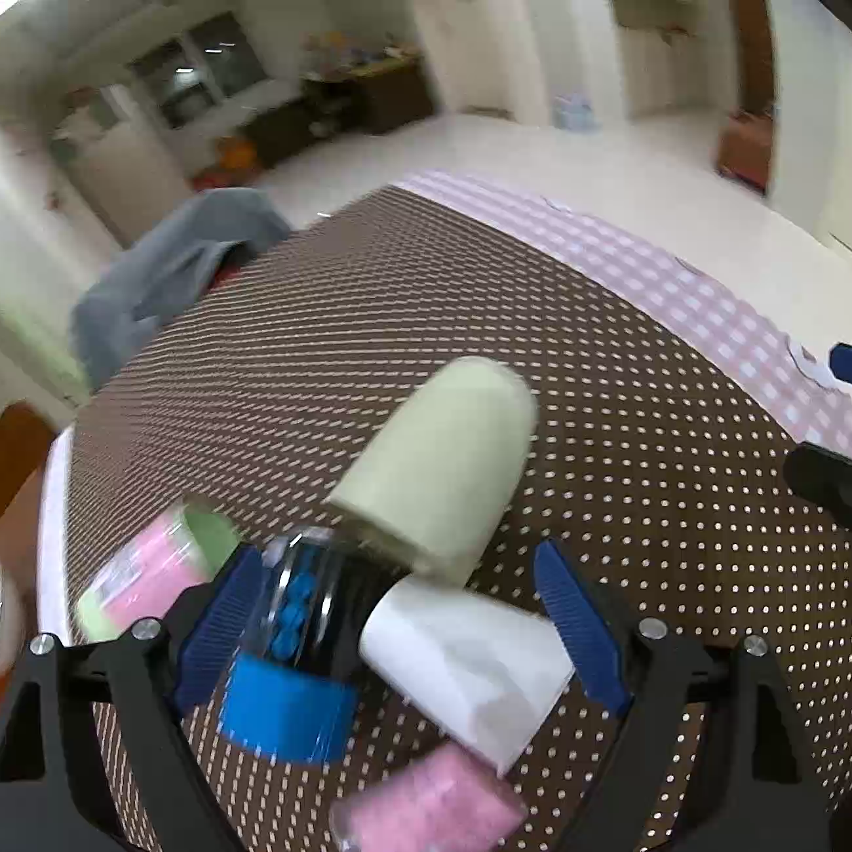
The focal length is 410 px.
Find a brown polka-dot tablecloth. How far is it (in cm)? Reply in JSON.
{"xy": [623, 394], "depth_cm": 23.0}
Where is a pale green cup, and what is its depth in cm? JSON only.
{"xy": [439, 472], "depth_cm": 16.8}
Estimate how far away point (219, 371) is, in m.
0.382
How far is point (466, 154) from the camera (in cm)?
210.2
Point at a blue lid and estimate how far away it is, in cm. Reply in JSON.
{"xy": [290, 711], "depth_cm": 14.1}
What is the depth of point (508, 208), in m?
0.381
